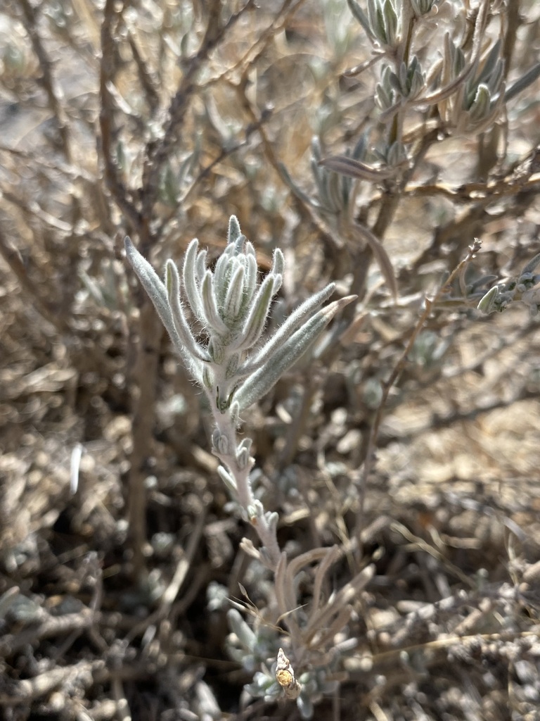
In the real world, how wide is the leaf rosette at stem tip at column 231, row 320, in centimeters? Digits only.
2.8
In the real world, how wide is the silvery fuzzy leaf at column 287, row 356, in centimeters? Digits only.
0.3
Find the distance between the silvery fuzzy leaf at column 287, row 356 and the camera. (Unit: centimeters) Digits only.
13.9
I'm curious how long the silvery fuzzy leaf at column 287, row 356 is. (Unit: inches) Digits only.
0.9
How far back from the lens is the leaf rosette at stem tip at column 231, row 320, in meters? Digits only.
0.133
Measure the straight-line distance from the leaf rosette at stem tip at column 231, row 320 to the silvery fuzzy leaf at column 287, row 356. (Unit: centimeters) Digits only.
1.0
